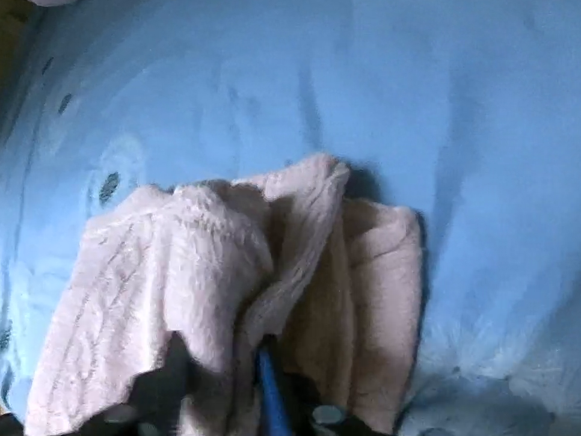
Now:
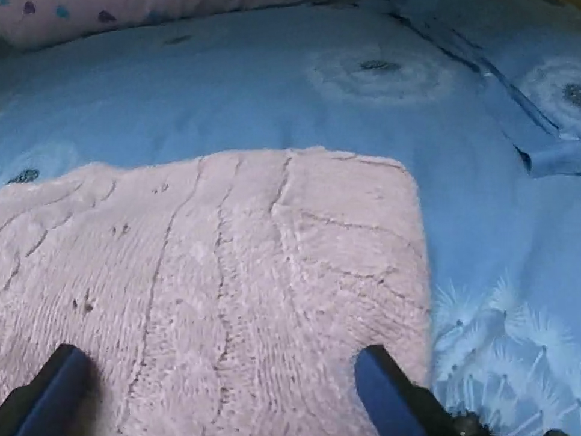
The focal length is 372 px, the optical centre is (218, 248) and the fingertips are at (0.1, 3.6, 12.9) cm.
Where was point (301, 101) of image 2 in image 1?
[320, 9]
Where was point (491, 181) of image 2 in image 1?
[571, 108]
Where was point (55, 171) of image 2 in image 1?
[129, 175]
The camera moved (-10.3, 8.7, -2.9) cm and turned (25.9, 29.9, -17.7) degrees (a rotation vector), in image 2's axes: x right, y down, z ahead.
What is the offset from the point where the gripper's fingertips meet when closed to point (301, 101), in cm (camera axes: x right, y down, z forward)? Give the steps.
Match in image 1: (320, 9)
Lens distortion: too large to triangulate
Depth ≈ 31.2 cm
Right of the camera ≈ 7.6 cm
Down from the camera ≈ -13.2 cm
From the fingertips = (right, down, depth) - fingertips = (7.6, -13.2, 31.2) - (0.1, 3.6, 12.9) = (7.5, -16.8, 18.3) cm
Would the fingertips close on that exact spot? no
